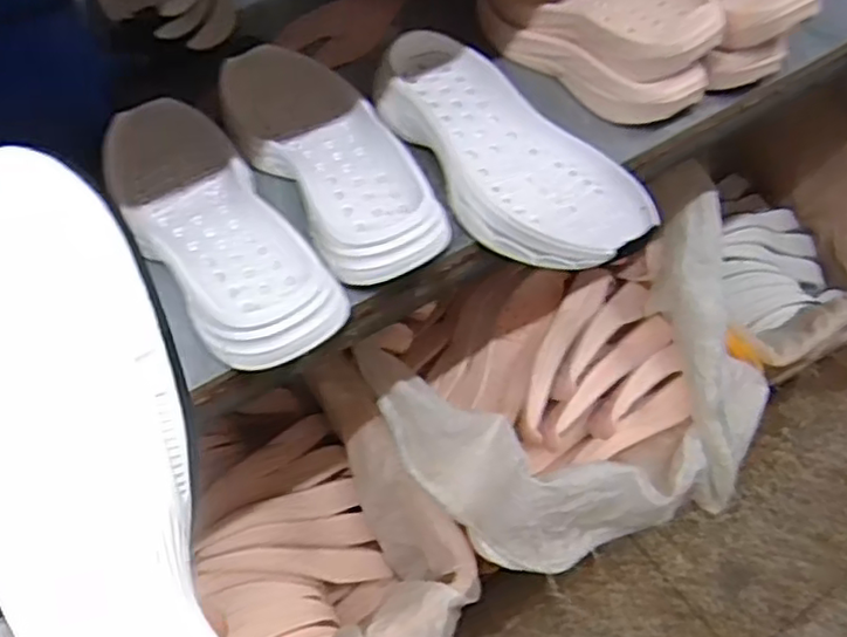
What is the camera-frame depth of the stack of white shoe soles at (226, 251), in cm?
57.9
